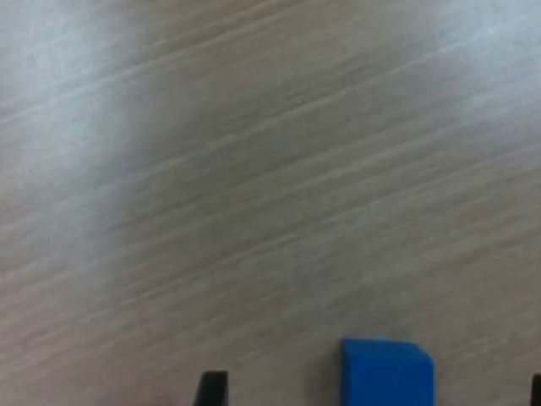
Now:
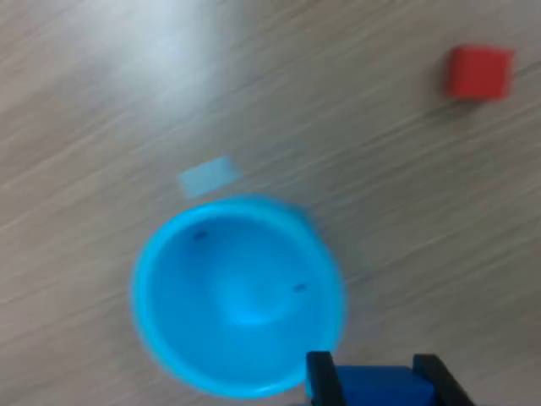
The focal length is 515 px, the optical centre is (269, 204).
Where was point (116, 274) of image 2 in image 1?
out of view
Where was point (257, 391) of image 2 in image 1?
out of view
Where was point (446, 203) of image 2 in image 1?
out of view
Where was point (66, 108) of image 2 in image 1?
out of view
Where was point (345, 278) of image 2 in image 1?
out of view
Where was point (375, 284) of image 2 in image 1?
out of view
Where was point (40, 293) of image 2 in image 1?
out of view
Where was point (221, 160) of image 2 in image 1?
out of view
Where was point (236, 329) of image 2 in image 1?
out of view
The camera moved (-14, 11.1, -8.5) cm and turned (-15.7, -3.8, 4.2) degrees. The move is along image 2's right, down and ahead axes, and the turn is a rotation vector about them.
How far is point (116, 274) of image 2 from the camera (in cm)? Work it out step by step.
Same point in image 1: out of view, so can't triangulate
Estimated depth ≈ 32.7 cm
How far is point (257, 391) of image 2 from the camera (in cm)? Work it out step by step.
Same point in image 1: out of view, so can't triangulate
Estimated depth ≈ 25.6 cm
